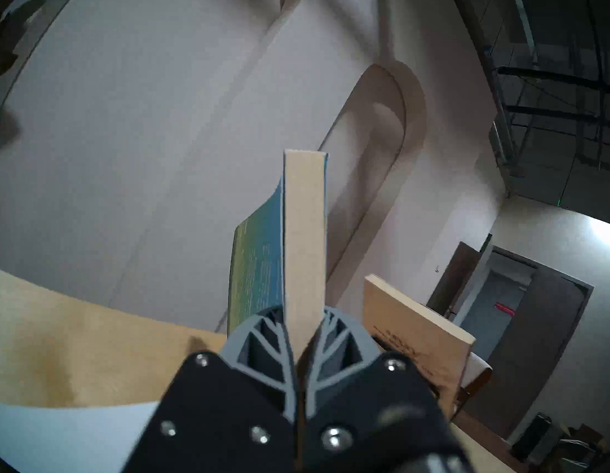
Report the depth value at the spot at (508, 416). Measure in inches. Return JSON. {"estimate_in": 107.0}
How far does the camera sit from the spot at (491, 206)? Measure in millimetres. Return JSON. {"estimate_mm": 3527}
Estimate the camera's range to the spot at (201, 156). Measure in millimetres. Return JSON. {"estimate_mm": 1095}
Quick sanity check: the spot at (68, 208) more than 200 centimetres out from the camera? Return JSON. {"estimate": false}
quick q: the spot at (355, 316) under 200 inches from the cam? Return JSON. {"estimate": true}
